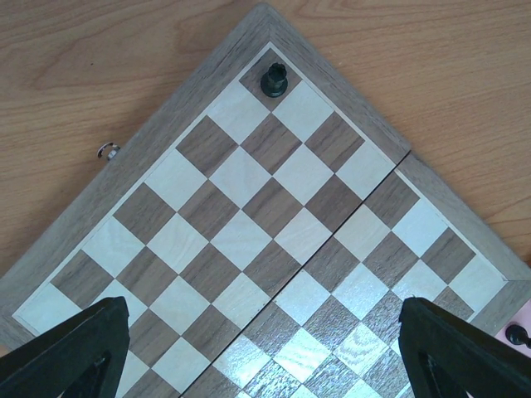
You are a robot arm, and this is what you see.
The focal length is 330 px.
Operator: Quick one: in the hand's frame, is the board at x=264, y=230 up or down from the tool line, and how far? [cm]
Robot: down: 3.9
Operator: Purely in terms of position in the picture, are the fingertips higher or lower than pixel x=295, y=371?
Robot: higher
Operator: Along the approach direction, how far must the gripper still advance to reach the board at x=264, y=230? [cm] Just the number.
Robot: 12.0
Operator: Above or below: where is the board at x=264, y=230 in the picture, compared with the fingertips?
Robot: above
